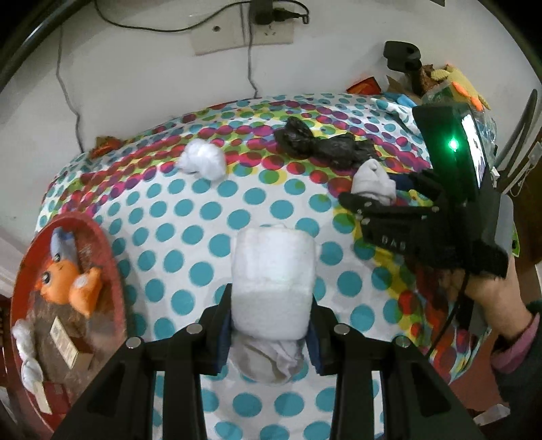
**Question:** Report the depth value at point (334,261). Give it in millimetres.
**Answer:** ~185 millimetres

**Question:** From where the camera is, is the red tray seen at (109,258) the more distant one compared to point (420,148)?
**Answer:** no

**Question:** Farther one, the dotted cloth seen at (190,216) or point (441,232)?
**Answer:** the dotted cloth seen at (190,216)

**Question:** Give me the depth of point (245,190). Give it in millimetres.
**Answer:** ~229 millimetres

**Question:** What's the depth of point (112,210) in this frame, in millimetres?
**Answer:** ~229 millimetres

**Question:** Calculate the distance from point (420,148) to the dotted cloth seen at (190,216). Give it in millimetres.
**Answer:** ~377 millimetres

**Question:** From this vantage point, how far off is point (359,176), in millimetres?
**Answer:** ~198 millimetres

